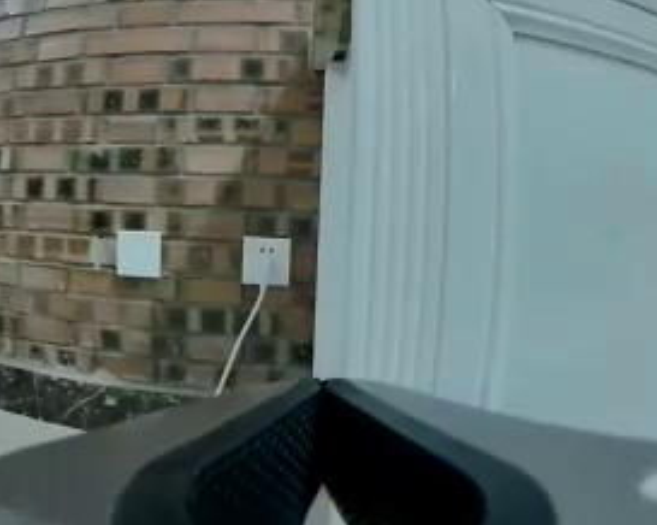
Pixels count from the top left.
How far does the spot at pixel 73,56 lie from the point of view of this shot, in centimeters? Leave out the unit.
55.0
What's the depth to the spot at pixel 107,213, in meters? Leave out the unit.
0.604
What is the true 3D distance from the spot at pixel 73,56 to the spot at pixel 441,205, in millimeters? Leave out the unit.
768
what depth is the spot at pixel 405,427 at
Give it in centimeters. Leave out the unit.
8.3
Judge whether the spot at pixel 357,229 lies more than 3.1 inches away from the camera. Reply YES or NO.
YES
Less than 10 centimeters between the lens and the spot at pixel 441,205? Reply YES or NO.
NO
